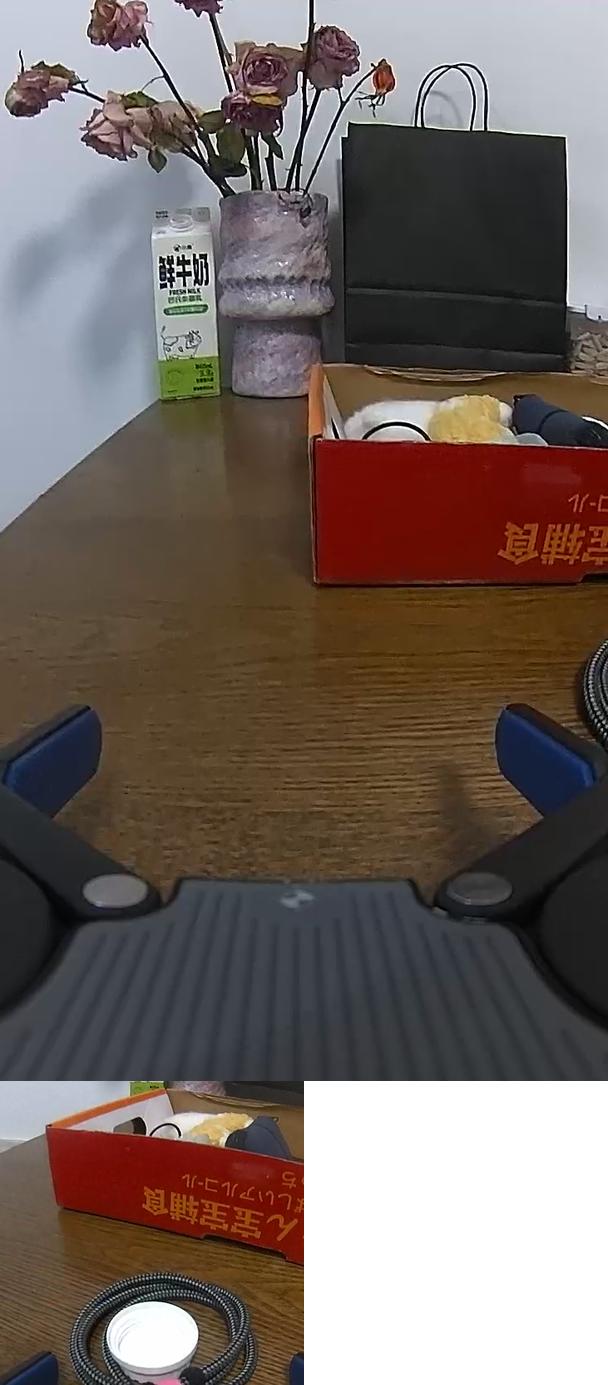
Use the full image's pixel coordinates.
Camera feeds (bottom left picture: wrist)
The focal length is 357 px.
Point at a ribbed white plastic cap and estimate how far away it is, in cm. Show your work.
Position in the image: (152, 1344)
Opposite edges: (108, 1348), (199, 1334)
Size in pixels = sqrt((199 - 108)^2 + (1348 - 1334)^2) = 92 px
True size: about 4.1 cm
Depth = focal length * true size / size in pixels = 357 * 4.1 / 92 = 15.9 cm
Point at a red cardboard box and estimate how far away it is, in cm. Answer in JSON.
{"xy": [270, 1217], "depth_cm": 21.8}
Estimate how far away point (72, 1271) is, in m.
0.223
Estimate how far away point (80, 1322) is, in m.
0.176
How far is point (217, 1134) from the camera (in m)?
0.305
